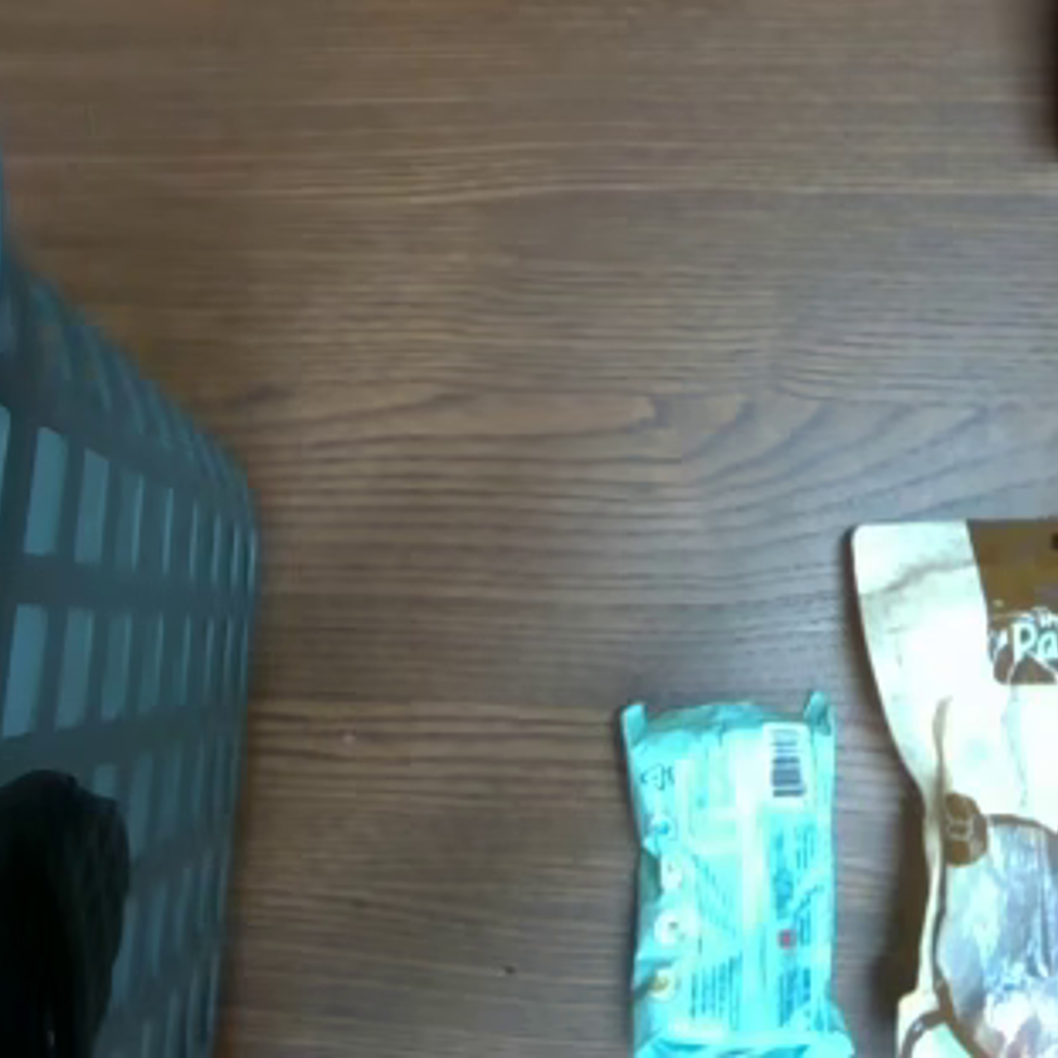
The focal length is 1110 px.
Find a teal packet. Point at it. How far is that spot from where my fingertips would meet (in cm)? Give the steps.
Where the fingertips would meet: pixel (621, 842), depth ≈ 9.5 cm
Teal packet: pixel (730, 764), depth ≈ 39.5 cm
Forward = object depth - fingertip depth = 39.5 - 9.5 = 30.0 cm
Right of the fingertips ≈ 3.6 cm
Down from the fingertips ≈ 7.8 cm
Distance = √(forward² + right² + down²) = √(30.0² + 3.6² + 7.8²) = 31.2 cm
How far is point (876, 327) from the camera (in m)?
0.45
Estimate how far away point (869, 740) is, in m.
0.42
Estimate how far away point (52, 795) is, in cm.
9.0
